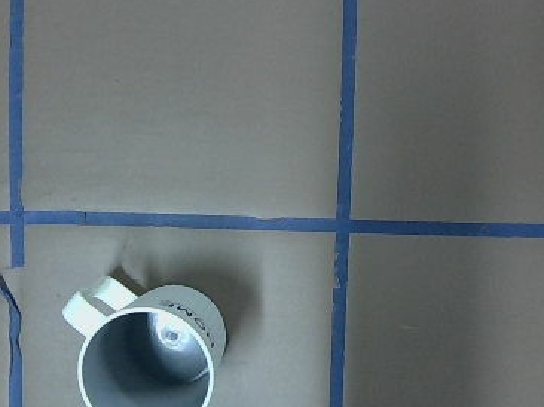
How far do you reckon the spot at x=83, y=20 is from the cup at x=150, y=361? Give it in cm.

25.6 centimeters

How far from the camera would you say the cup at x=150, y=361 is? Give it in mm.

517 millimeters

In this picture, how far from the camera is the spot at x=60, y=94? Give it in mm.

507 millimeters

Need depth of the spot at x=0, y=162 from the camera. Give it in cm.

51.2 centimeters

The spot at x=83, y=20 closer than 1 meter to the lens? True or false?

True

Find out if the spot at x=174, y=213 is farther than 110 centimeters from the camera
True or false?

False

